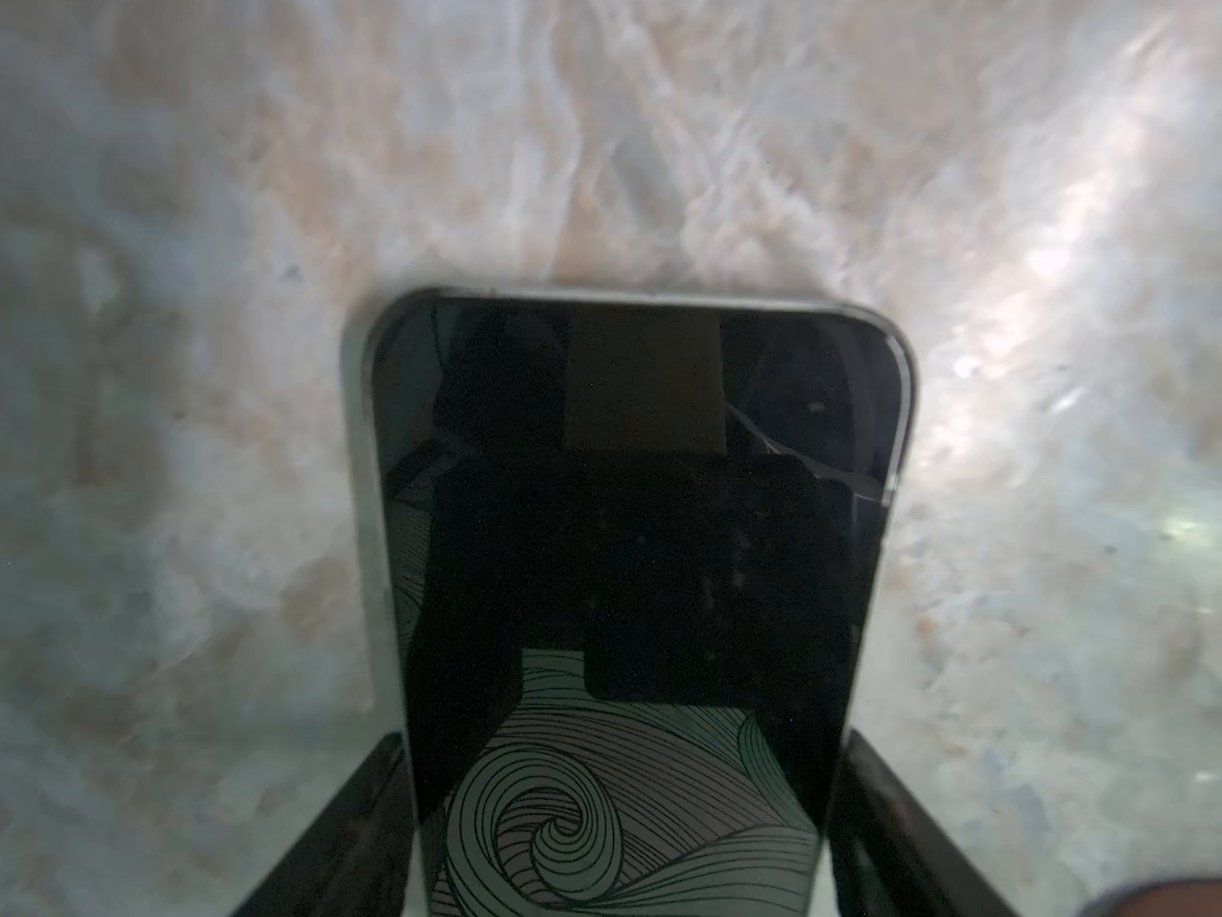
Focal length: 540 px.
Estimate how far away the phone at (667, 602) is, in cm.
8.2
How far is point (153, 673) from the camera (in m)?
0.094
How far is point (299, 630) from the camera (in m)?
0.091
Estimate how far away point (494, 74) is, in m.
0.065
